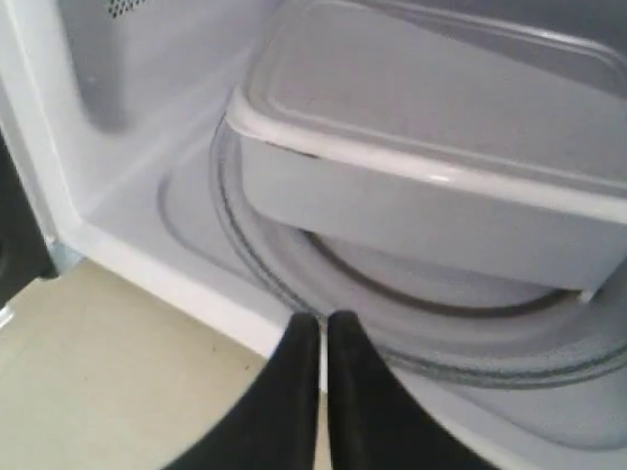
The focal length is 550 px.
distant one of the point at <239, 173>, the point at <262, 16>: The point at <262, 16>.
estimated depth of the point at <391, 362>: 22.7 centimeters.
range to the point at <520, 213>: 21.2 centimeters.
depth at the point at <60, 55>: 21.5 centimeters.
